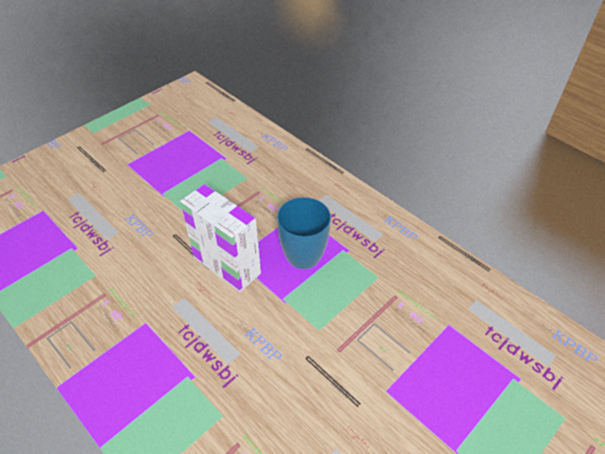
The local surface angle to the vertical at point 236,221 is 90 deg.
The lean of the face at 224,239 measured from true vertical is 0 deg.
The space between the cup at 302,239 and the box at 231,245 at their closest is 0.031m.
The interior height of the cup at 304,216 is 0.076m.
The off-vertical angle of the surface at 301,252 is 5 deg.
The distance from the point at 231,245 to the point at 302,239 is 0.089m.
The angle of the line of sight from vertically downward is 41 deg.
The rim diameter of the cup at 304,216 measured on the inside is 0.065m.
